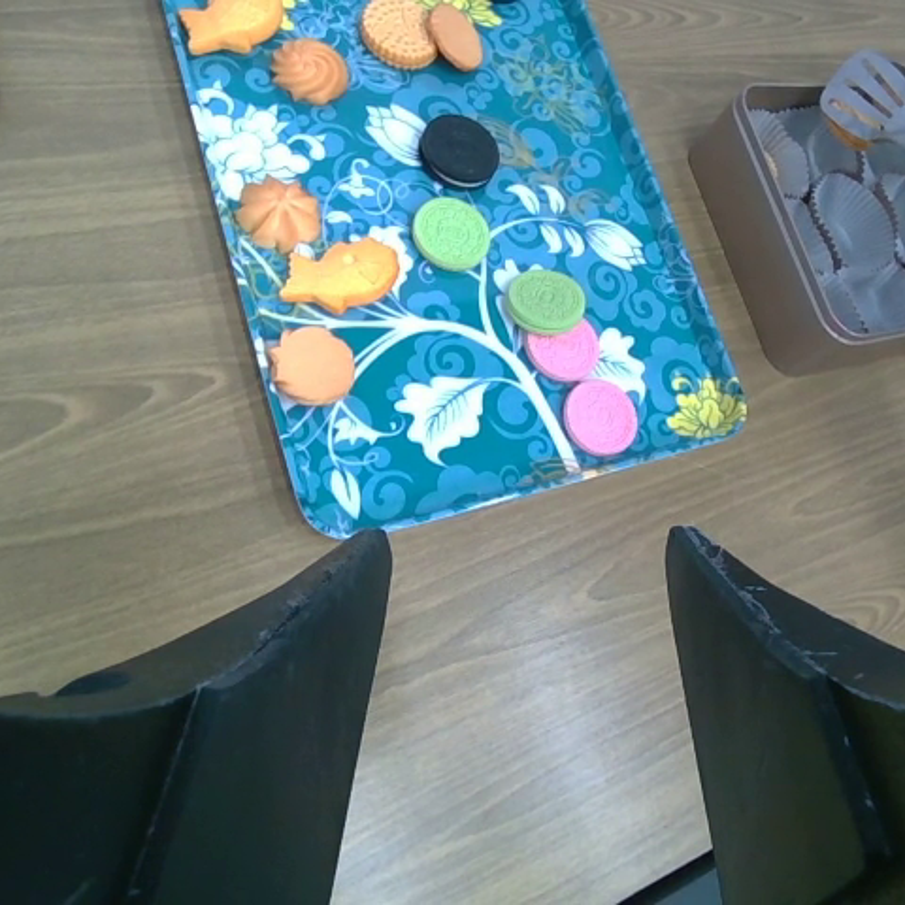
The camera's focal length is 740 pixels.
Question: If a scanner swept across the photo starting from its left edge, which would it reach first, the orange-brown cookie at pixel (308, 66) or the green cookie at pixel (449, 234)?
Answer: the orange-brown cookie

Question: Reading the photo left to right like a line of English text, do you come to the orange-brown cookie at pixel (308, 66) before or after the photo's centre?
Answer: before

